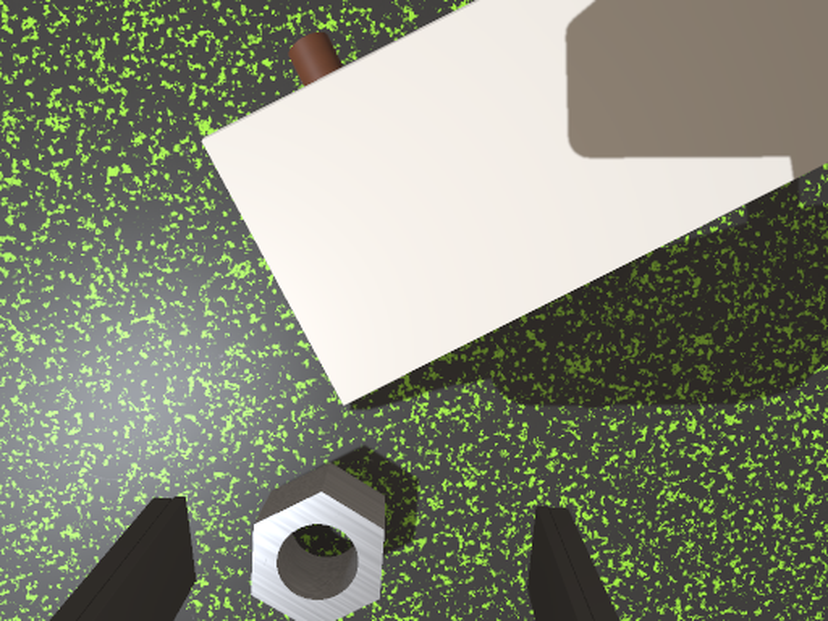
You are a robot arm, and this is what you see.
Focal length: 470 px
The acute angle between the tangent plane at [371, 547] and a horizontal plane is 0°.
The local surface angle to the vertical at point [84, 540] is 90°.
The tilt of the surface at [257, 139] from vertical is 90°.
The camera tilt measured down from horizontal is 83°.
